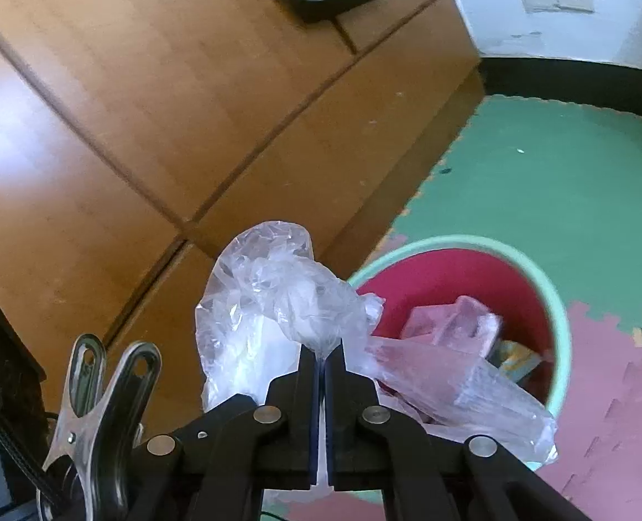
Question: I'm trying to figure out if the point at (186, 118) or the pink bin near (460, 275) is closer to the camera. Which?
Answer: the pink bin near (460, 275)

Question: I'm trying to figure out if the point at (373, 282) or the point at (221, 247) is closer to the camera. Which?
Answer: the point at (373, 282)

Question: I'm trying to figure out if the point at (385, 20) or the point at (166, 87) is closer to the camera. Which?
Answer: the point at (166, 87)

